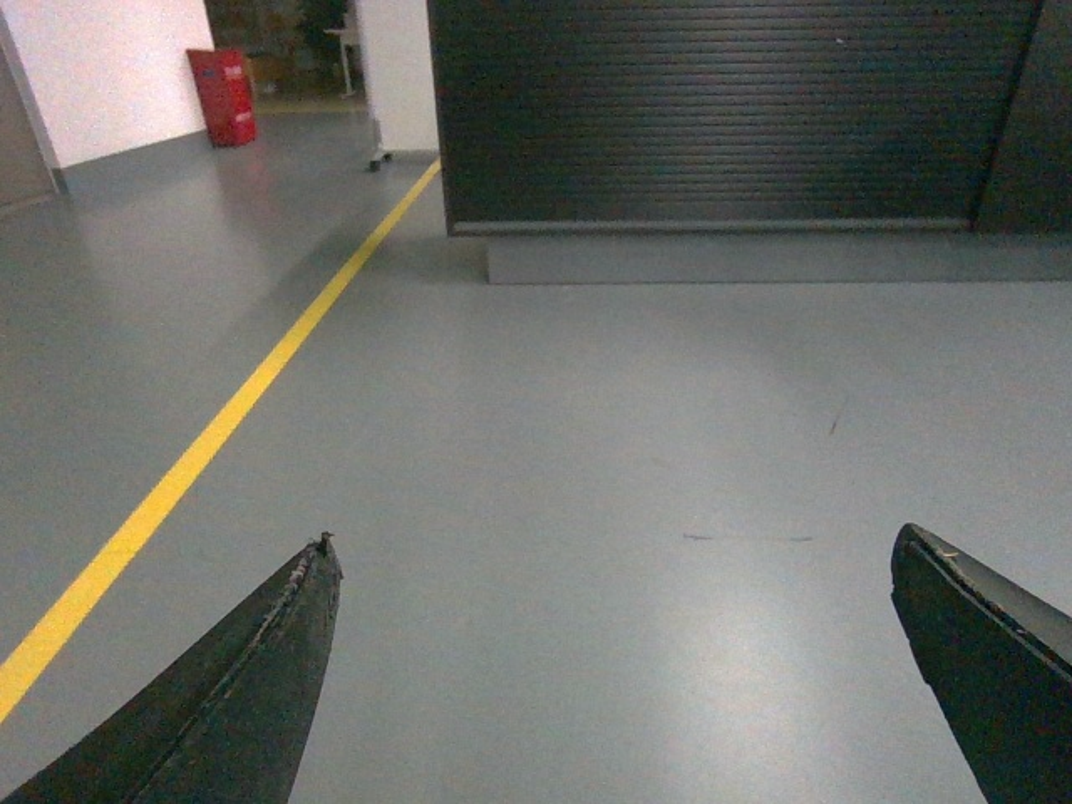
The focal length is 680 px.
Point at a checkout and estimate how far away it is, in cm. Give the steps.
Position in the image: (721, 109)
Opposite edges: (438, 112), (1000, 112)
Size in the image = 1000 - 438 = 562 px
Actual size ≈ 125.6 cm
Depth = focal length · actual size / size in the image = 680 · 125.6 / 562 = 152.0 cm
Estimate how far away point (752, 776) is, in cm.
65.4
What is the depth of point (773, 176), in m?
1.578
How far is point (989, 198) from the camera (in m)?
1.554
